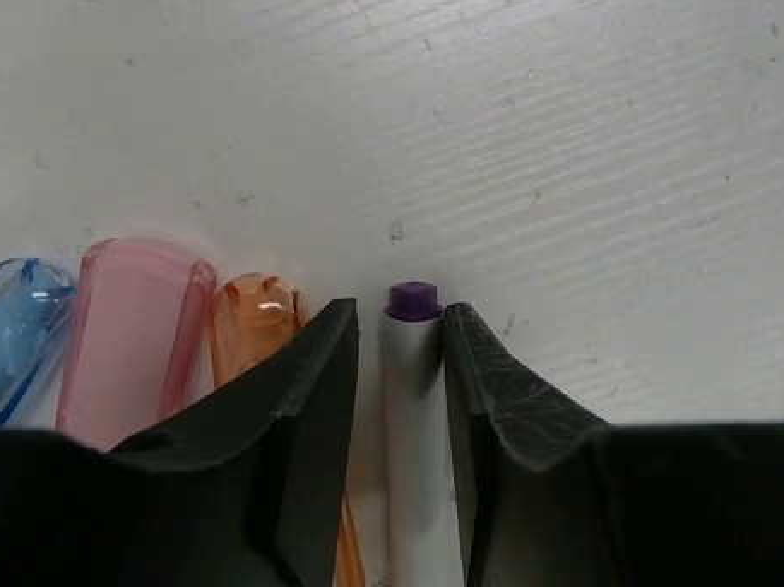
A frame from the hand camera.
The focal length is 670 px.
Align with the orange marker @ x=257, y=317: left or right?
left
